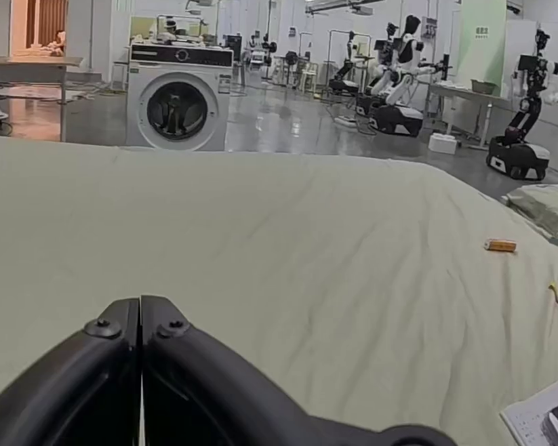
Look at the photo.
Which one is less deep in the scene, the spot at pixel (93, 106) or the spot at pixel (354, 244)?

the spot at pixel (354, 244)

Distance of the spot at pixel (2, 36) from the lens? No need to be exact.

16 ft

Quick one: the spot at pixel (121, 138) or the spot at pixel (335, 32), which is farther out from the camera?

the spot at pixel (335, 32)

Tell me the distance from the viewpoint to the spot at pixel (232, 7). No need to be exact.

24 ft

